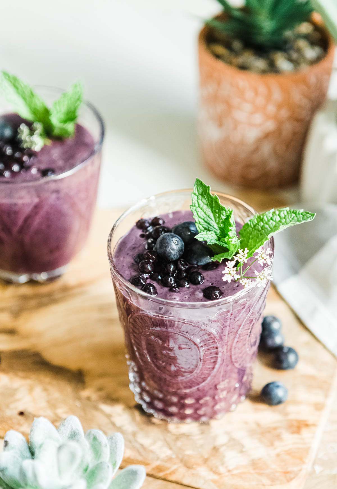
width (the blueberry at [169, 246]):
14 mm.
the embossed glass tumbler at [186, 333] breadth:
71 mm.
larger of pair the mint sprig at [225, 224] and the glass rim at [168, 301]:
The glass rim.
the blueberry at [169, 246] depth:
405 mm.
